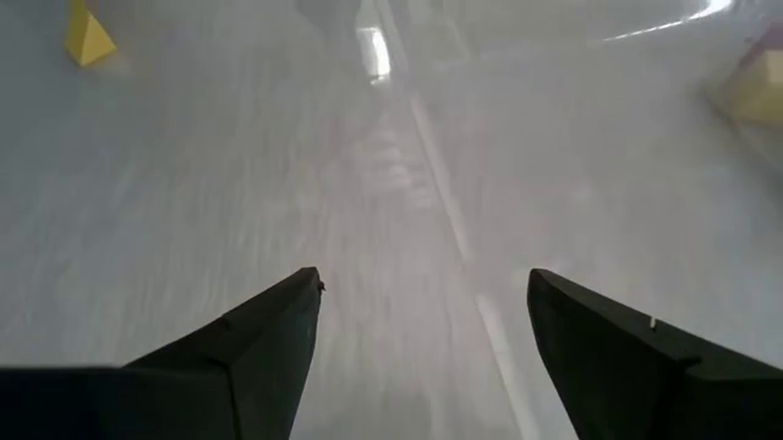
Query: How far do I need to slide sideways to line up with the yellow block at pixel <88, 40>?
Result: 23.7 centimetres left or so.
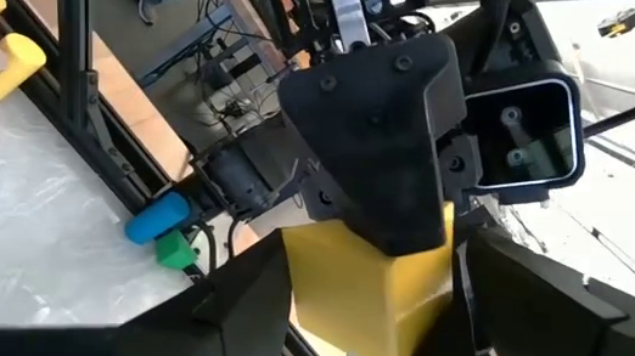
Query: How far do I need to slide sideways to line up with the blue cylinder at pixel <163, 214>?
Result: 18.9 centimetres left or so.
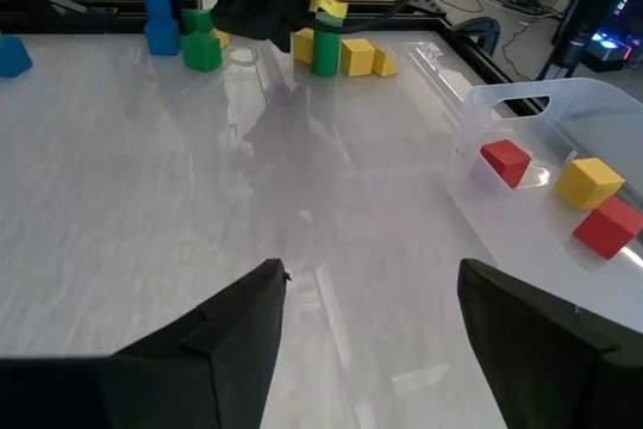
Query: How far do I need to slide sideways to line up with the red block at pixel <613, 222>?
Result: 19.1 centimetres right or so.
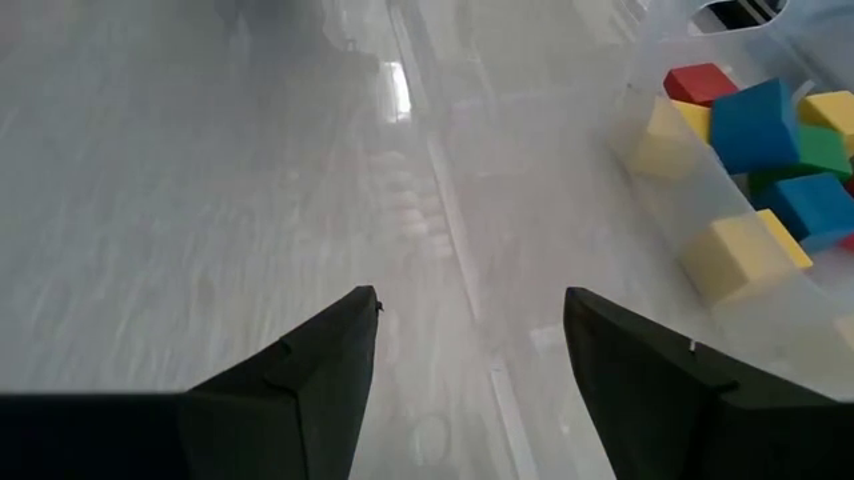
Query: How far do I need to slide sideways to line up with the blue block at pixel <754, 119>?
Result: 14.7 centimetres right or so.
